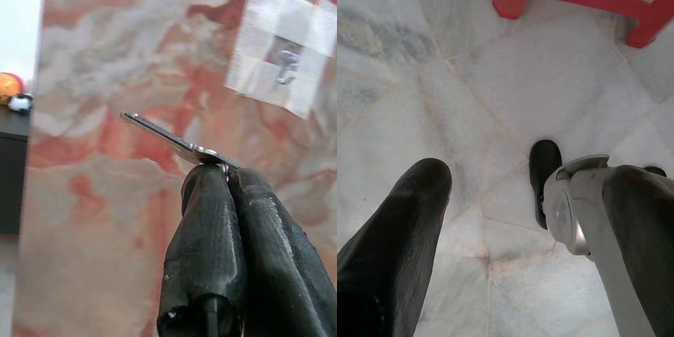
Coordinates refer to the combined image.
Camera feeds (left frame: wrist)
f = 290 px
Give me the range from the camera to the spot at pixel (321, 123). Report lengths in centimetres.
28.4 cm or so.
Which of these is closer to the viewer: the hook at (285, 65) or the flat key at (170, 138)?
The flat key, I think.
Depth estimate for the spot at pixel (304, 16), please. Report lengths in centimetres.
Around 23.0 cm.
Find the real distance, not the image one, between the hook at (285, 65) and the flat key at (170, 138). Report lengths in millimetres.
Best guess: 189 mm.
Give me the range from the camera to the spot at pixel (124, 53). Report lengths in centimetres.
Depth: 20.3 cm.
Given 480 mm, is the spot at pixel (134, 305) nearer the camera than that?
yes
